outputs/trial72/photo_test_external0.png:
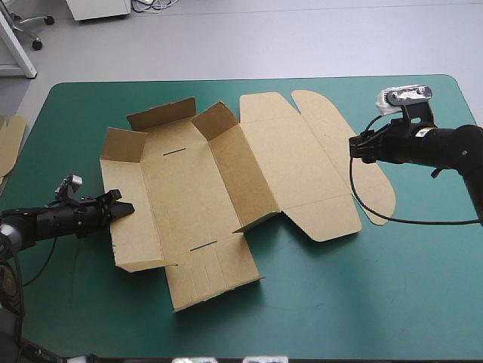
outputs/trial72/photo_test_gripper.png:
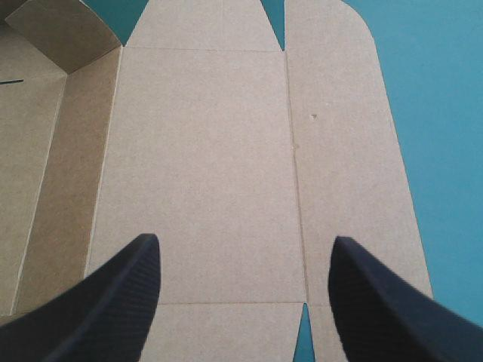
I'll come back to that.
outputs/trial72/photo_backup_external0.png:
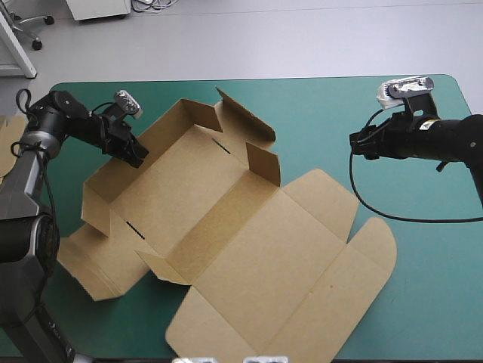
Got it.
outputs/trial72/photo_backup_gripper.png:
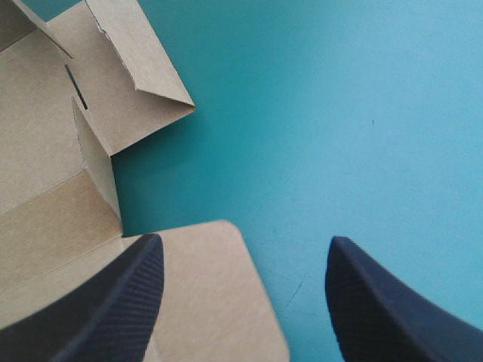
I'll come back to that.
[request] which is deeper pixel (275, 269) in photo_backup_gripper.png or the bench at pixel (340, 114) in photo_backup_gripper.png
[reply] bench at pixel (340, 114) in photo_backup_gripper.png
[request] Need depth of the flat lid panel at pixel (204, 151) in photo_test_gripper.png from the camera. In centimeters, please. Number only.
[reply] 37.2
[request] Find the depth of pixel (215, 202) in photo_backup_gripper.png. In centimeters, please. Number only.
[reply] 38.2
